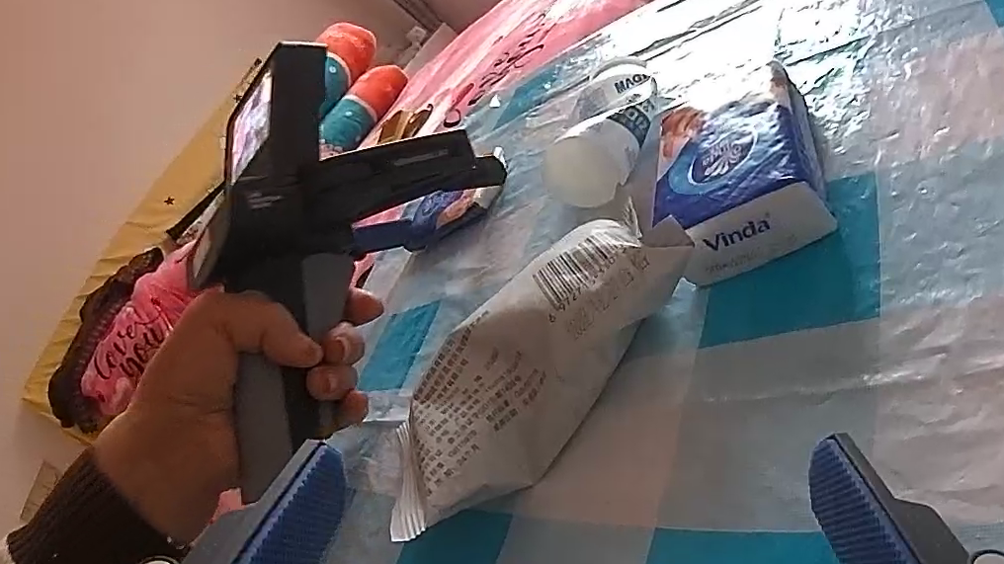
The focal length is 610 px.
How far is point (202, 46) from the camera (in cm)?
230.2
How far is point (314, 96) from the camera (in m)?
0.268
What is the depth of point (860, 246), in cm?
16.1
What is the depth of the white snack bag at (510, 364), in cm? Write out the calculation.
True span: about 5.1 cm
Endpoints: (457, 327), (584, 416)
Apparent span = sqrt((584 - 457)^2 + (416 - 327)^2) = 155 px
Depth = focal length * true span / apparent span = 610 * 5.1 / 155 = 20.1 cm
